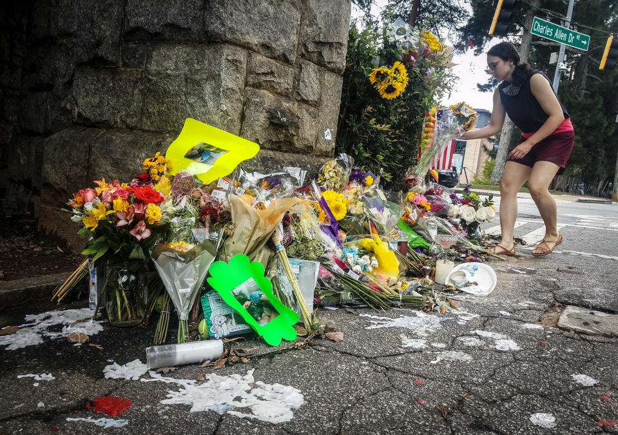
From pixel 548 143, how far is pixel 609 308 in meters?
1.86

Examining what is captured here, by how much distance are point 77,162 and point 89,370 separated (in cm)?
167

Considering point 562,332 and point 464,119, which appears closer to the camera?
point 562,332

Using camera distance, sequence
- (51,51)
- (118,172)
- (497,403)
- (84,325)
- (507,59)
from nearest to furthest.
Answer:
1. (497,403)
2. (84,325)
3. (118,172)
4. (51,51)
5. (507,59)

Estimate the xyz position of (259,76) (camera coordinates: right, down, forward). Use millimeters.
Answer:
(-314, -890, 2754)

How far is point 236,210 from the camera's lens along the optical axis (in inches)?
81.2

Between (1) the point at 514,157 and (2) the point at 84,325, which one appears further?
(1) the point at 514,157

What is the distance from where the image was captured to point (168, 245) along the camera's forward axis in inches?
75.7

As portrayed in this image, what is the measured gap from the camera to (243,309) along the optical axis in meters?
1.89

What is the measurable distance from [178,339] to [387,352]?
89 centimetres

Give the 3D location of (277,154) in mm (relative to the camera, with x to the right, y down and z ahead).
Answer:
(-215, -428, 2967)

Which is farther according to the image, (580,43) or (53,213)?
(580,43)

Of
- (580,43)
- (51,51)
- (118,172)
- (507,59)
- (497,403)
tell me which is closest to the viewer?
(497,403)

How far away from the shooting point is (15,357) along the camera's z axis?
1.65 m

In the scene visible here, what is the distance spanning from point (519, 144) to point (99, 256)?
3.64 m

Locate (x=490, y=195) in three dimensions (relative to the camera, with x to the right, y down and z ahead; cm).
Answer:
(189, -23, 453)

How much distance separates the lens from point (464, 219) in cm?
439

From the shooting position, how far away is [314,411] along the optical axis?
1393 mm

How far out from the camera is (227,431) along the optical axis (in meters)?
1.26

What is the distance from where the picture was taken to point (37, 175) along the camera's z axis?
3359 millimetres

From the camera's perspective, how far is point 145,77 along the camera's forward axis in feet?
8.86

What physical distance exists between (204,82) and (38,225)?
1.70m

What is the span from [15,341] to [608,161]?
32.9m
